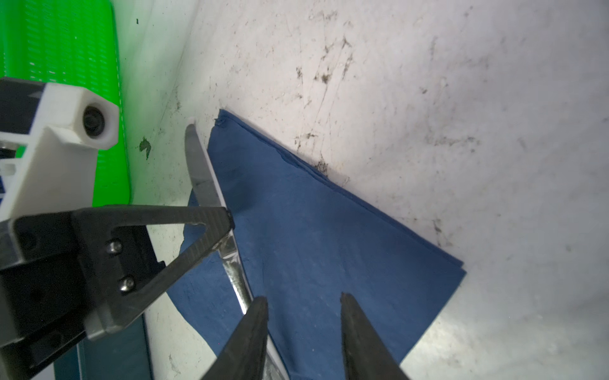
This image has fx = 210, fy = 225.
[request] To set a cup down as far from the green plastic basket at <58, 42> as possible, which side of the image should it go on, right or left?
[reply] right
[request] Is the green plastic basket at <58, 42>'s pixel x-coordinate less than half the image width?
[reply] yes
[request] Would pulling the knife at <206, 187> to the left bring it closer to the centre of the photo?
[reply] no
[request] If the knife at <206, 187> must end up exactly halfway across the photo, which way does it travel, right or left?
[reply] right
